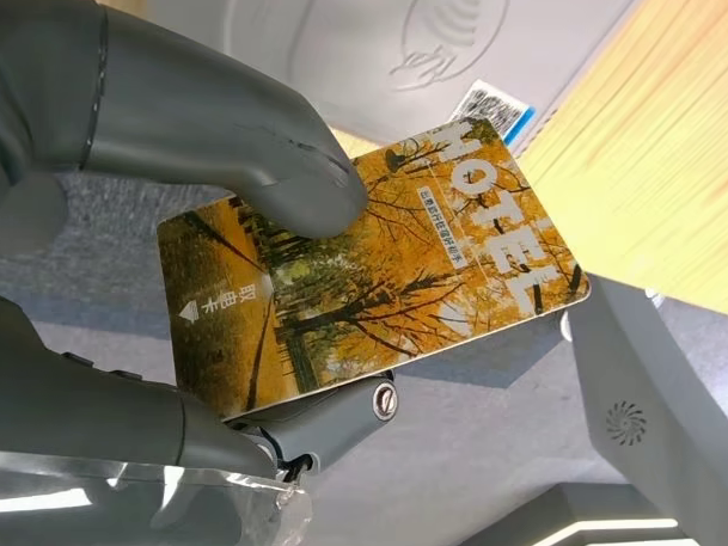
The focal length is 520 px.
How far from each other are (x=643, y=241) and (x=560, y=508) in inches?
135.86

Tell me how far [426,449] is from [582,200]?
2.348m

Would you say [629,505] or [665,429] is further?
[629,505]

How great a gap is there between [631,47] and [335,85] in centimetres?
11.5

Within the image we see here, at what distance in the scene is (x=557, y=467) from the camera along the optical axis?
9.795 feet

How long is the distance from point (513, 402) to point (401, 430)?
1.651 ft

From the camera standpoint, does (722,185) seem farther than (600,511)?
No

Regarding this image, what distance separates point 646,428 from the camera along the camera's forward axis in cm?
109.5

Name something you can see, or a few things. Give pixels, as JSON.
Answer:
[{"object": "card", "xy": [368, 275]}]

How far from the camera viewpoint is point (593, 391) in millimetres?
1225

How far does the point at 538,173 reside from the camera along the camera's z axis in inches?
8.86

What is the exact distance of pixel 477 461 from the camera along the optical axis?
2661 mm

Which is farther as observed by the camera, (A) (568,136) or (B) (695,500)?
(B) (695,500)

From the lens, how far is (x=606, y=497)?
3324mm

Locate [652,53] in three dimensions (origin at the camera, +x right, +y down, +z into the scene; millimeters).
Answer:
(106, -81, 193)

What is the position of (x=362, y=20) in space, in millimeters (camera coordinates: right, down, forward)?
(0, -68, 139)

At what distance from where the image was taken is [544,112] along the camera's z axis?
171 mm

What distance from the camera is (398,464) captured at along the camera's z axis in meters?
2.475
